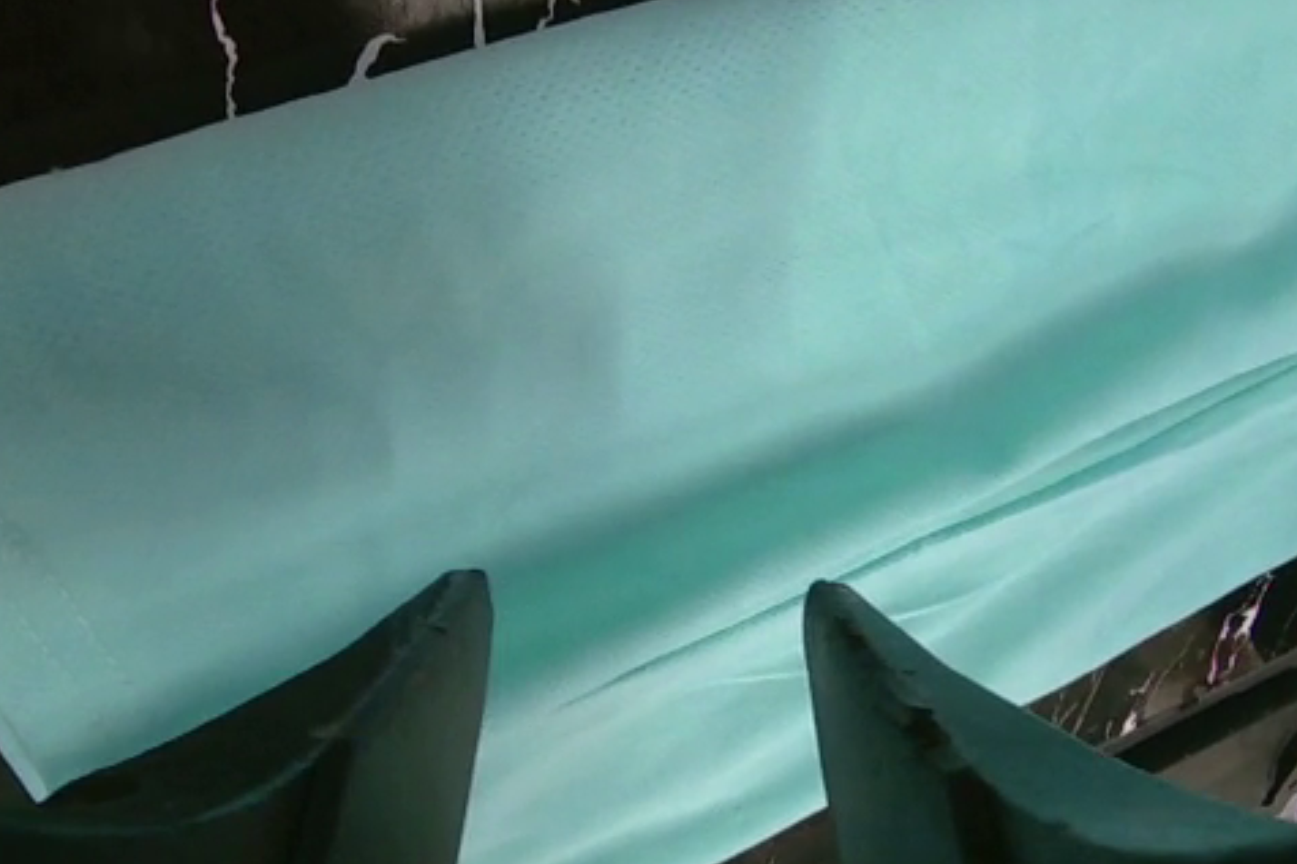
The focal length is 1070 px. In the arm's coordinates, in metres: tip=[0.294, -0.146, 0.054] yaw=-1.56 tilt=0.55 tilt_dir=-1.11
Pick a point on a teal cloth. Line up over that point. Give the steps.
Teal cloth: pixel (1023, 268)
Where the gripper would land: (532, 448)
Gap right in the picture ≈ 0.102 m
Gap up in the picture ≈ 0.013 m
Picture right, in the arm's axes = (cos(yaw), sin(yaw)) = (cos(-1.56), sin(-1.56)) = (0.011, -1.000)
Picture up, in the arm's axes = (-sin(yaw), cos(yaw)) = (1.000, 0.011)
Move = gap right × picture right + gap up × picture up = 0.102 × (0.011, -1.000) + 0.013 × (1.000, 0.011) = (0.014, -0.102) m
New position = tip + move = (0.294, -0.146) + (0.014, -0.102) = (0.308, -0.248) m
Distance to move = √(0.014² + (-0.102)²) = 0.103 m
Lined up before the move (within 0.02 m)? 0.103 ≥ 0.02, so no
